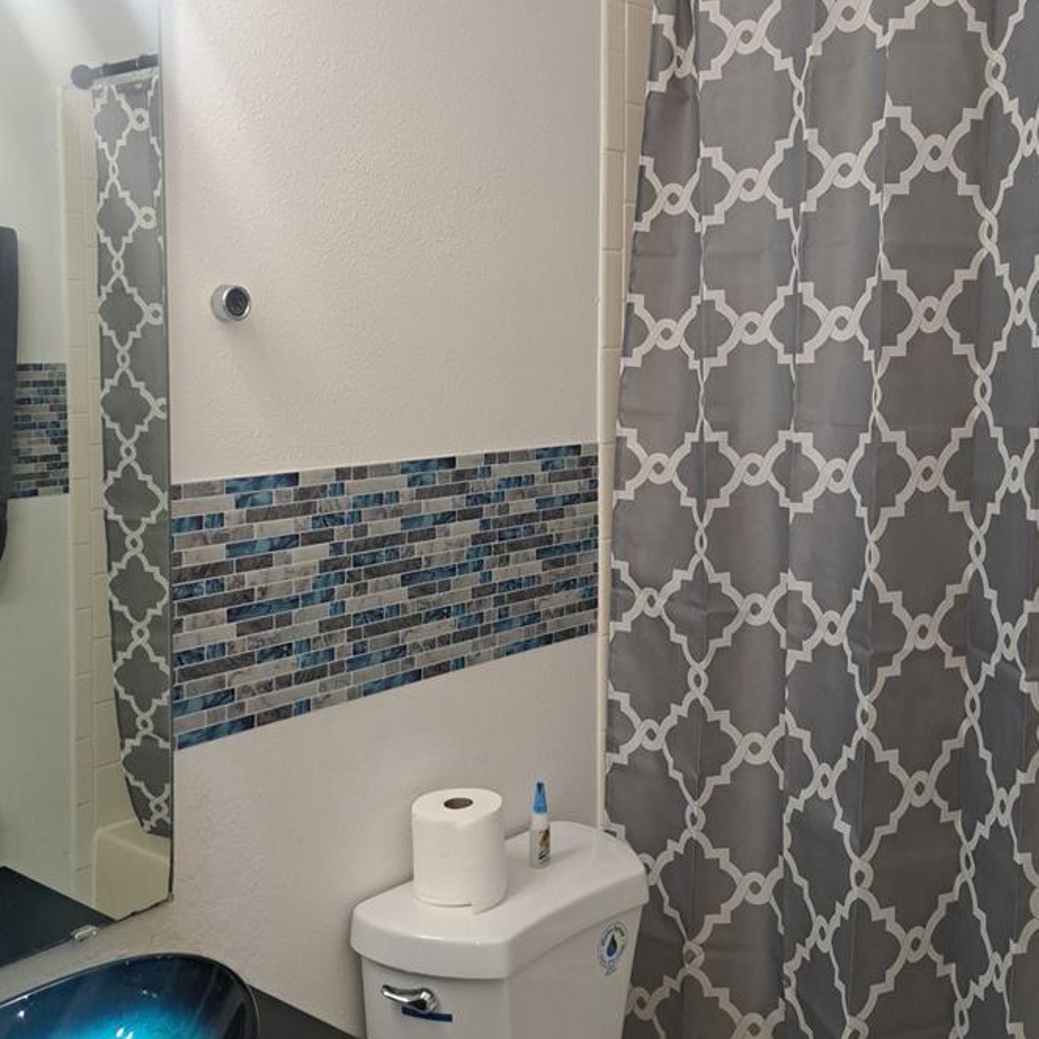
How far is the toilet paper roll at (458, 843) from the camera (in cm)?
165.6
